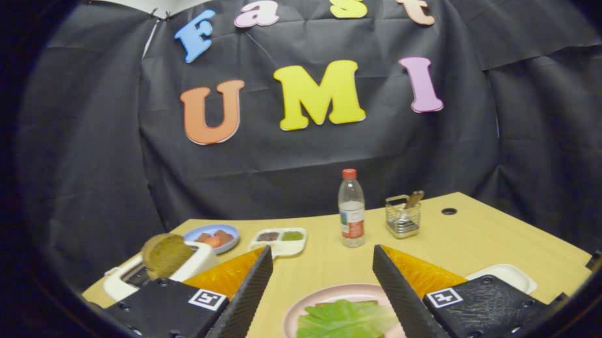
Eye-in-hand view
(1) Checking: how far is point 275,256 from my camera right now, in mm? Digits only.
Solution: 493
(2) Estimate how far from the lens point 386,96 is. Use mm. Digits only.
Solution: 805
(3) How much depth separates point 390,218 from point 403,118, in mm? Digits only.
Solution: 279
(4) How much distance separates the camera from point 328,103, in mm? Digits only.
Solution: 838
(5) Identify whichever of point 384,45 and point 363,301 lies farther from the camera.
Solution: point 384,45
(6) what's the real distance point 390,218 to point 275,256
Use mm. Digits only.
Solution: 331
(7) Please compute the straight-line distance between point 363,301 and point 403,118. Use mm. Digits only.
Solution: 818
